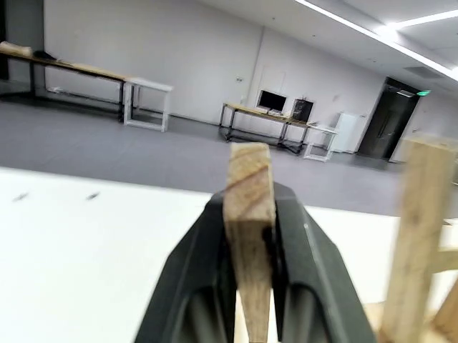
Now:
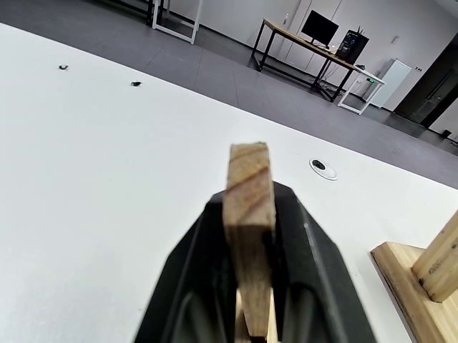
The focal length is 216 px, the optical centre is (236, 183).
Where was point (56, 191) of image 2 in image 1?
out of view
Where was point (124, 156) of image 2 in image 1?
[69, 280]
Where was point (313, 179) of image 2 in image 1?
hidden
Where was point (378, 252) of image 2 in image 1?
hidden
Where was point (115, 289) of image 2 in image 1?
out of view
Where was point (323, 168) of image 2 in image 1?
hidden
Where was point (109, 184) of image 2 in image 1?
[50, 317]
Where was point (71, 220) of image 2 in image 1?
out of view
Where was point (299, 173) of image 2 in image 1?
hidden
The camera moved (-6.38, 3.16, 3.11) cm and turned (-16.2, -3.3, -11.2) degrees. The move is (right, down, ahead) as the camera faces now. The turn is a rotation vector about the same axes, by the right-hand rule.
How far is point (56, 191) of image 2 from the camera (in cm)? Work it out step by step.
Same point in image 1: out of view, so can't triangulate
Depth: about 19.8 cm
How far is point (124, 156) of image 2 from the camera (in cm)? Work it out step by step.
Same point in image 1: (69, 280)
Lens distortion: small
With the camera's turn undone = (69, 280) rotated by (16.2, 3.3, 11.2) degrees = (89, 182)
Parallax in x = 89 - 124 = -35 px
Pixels from centre = 89 - 236 = -147 px
Depth = (focal length * move right - pixels from centre * move ahead) / parallax = (216 * (-6.38) - (-147) * 3.11) / (-35) = (-1378.08 - (-457.17)) / (-35) = -920.91 / (-35) = 26.3 cm
